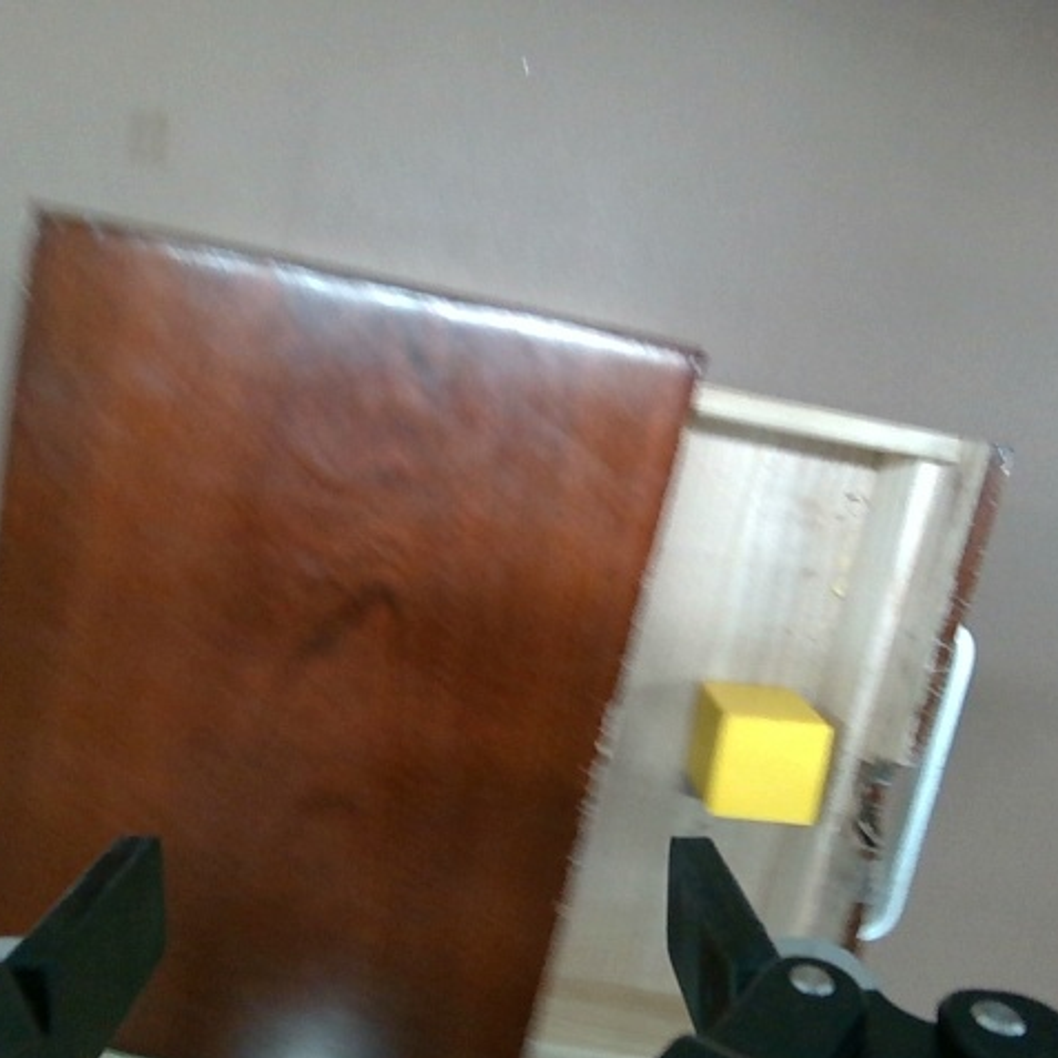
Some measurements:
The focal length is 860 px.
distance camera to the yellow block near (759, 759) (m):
0.379
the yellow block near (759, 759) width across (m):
0.059
